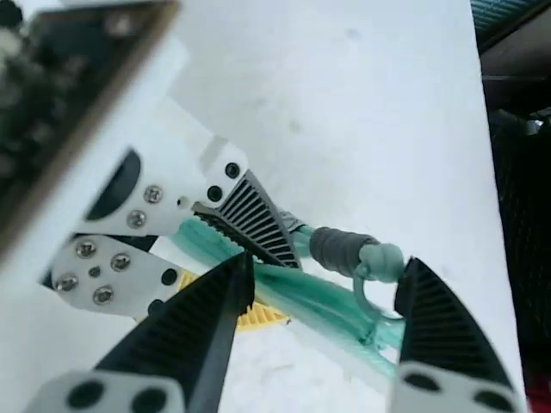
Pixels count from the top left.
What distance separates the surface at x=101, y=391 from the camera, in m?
About 0.07 metres
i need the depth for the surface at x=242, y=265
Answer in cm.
About 13 centimetres
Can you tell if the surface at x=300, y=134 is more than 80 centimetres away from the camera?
No
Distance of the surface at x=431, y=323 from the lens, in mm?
About 103 millimetres
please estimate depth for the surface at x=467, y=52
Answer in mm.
About 493 millimetres
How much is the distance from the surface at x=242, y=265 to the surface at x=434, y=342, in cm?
About 6 centimetres
